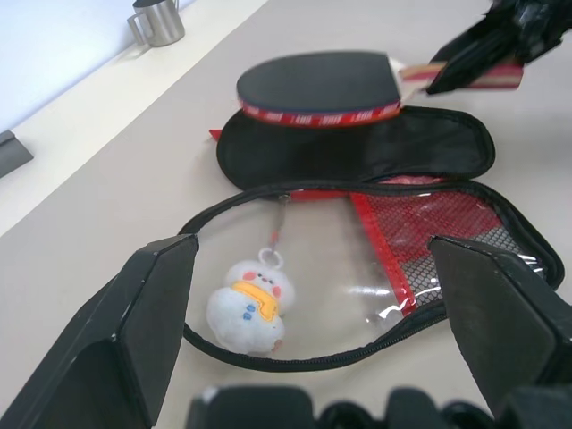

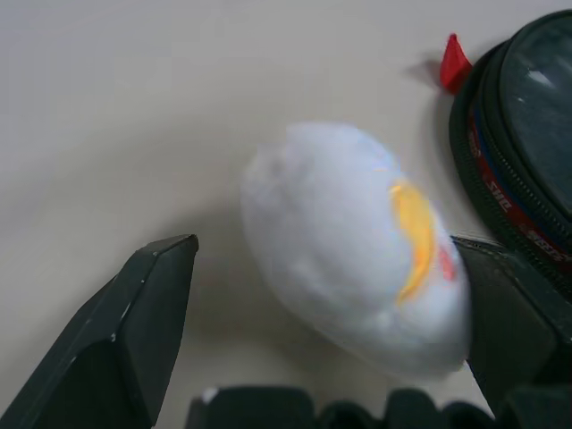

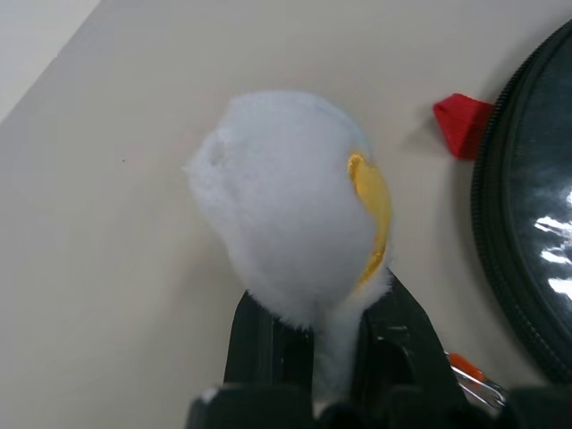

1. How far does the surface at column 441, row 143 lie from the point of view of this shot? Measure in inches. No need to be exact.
about 6 in
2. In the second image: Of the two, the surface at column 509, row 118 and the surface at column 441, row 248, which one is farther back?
the surface at column 509, row 118
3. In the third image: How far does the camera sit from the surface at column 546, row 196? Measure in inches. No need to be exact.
about 4 in
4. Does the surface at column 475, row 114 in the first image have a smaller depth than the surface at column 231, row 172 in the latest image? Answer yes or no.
no
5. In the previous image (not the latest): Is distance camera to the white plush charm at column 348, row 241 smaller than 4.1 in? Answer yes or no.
yes
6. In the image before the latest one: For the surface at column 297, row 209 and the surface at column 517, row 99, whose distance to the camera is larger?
the surface at column 517, row 99
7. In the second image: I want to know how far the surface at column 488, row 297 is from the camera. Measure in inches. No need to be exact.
about 3 in
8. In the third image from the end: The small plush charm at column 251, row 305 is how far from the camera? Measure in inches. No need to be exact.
about 8 in
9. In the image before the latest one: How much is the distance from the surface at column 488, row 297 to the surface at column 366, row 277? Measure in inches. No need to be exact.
about 1 in
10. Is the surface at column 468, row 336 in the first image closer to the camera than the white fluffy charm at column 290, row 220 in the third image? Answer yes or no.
no
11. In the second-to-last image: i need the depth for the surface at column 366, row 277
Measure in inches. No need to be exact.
about 3 in
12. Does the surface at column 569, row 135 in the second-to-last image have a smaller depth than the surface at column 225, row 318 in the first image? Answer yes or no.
yes
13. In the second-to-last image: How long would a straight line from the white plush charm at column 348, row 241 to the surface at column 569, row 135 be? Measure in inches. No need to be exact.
about 5 in
